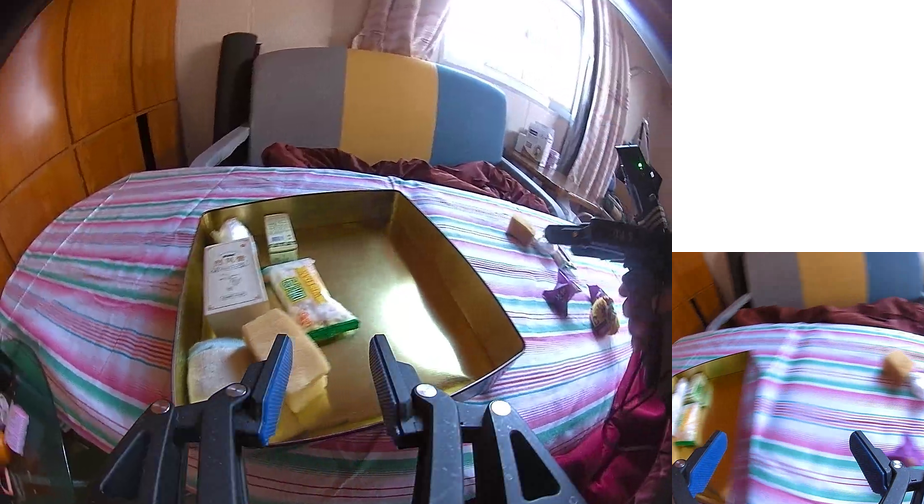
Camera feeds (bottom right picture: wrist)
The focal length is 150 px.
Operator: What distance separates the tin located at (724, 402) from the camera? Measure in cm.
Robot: It's about 28.0 centimetres away.
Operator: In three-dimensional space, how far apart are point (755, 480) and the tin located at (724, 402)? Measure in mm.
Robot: ~170 millimetres
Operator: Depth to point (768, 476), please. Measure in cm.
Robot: Approximately 17.4 centimetres.
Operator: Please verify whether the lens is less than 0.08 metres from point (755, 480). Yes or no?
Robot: No.
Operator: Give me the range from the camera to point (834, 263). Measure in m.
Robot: Looks like 0.634 metres.
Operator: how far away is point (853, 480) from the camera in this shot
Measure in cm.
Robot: It's 15.5 centimetres away.
